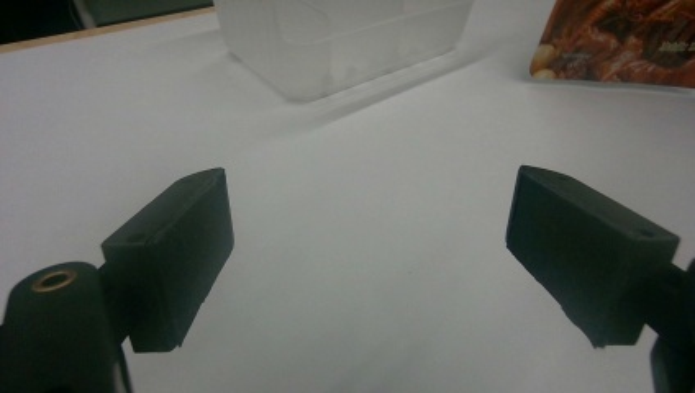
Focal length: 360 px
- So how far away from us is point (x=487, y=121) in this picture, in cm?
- 28.6 cm
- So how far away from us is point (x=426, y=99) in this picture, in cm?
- 30.5 cm
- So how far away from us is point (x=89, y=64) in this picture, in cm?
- 31.6 cm
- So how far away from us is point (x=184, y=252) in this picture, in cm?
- 7.4 cm
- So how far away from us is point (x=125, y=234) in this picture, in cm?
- 6.7 cm
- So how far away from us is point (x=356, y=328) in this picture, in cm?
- 15.7 cm
